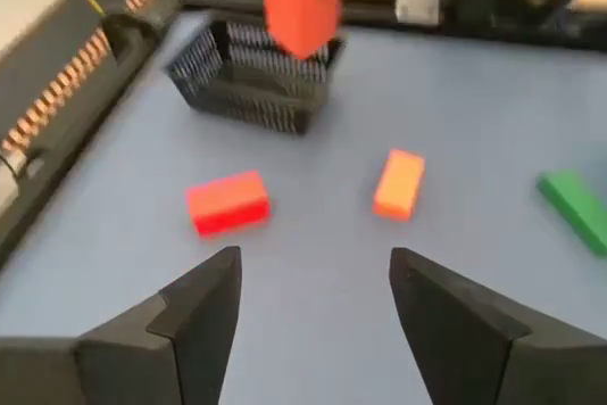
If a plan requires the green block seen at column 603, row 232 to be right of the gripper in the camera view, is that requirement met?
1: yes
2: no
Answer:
1
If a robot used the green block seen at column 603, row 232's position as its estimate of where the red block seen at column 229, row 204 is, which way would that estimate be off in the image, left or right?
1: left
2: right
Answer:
2
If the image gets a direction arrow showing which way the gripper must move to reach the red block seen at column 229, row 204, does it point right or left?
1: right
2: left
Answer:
2
